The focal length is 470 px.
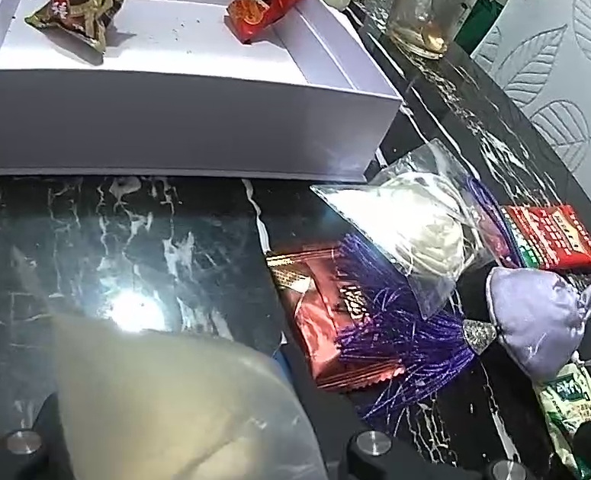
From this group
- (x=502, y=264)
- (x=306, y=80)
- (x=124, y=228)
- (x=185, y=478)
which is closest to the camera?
(x=185, y=478)

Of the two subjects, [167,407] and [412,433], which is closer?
[167,407]

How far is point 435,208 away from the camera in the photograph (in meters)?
0.25

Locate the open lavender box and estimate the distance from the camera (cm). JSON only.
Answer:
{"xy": [164, 115], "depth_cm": 19.3}

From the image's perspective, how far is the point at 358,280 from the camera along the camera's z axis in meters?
0.20

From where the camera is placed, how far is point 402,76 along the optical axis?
39.8 cm

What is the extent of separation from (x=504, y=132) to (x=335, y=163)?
0.24 metres

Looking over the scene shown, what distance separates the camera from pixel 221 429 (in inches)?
2.95

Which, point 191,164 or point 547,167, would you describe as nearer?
point 191,164

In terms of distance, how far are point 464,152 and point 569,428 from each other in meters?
0.22

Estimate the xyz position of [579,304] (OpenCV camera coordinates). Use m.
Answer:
(0.157, 0.034, 0.220)

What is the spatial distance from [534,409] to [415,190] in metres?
0.13

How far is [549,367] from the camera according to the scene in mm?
201

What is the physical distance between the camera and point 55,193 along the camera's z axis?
0.19 meters

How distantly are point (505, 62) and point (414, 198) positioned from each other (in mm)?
400

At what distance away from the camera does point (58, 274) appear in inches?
6.57

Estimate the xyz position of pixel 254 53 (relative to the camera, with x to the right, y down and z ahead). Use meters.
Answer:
(-0.026, -0.138, 0.327)

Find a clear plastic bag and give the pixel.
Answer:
(187, 449)

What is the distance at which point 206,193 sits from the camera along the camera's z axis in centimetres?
22.2
